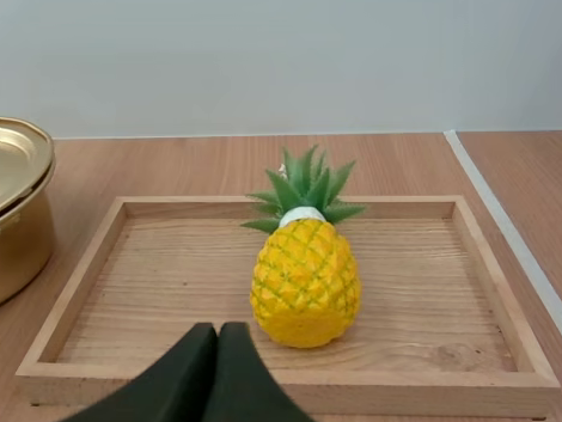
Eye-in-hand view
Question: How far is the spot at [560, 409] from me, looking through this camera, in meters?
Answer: 0.228

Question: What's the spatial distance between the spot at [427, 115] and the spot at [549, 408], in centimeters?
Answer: 31.3

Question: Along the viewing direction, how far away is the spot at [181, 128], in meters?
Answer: 0.481

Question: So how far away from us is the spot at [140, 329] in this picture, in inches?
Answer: 10.4

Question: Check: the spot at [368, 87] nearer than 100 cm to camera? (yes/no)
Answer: yes

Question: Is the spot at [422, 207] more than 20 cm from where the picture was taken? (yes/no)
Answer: yes

